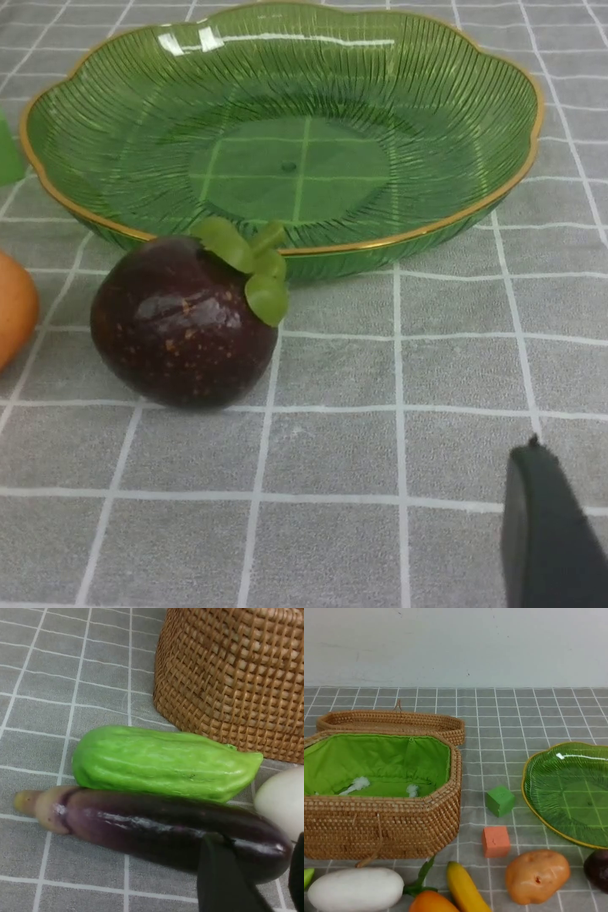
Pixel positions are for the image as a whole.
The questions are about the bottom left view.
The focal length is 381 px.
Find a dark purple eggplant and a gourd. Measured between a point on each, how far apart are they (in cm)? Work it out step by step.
Dark purple eggplant: pixel (144, 828), depth ≈ 20.6 cm
Gourd: pixel (161, 761), depth ≈ 24.2 cm
Offset in the image plane ≈ 3.9 cm
Depth offset = 24.2 - 20.6 = 3.6 cm
Total distance = √(offset in the image plane² + depth offset²) = √(3.9² + 3.6²) = 5.3 cm
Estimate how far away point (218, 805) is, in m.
0.219
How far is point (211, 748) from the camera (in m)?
0.254
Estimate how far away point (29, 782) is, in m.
0.266
